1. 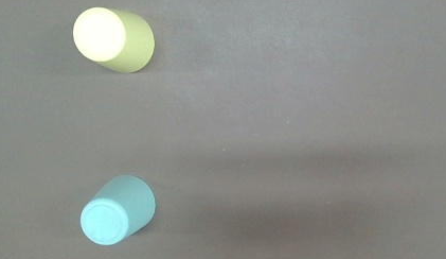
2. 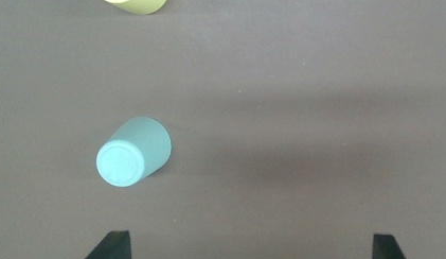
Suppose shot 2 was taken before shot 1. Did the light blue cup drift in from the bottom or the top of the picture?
The top

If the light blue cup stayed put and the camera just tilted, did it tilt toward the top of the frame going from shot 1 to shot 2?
No

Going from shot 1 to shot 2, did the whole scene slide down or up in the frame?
Up

